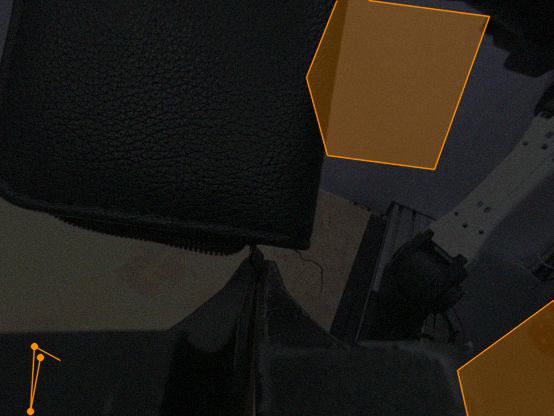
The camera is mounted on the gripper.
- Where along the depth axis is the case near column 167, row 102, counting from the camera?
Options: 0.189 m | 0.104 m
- 0.104 m
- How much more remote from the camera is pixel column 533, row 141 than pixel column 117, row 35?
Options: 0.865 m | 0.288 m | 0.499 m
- 0.288 m
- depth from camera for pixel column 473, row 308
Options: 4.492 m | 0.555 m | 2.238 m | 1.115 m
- 0.555 m
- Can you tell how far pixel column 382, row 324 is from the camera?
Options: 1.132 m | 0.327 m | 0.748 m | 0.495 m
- 0.495 m
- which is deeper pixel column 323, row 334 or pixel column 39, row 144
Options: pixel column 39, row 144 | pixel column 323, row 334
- pixel column 39, row 144
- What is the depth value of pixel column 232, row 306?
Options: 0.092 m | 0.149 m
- 0.092 m
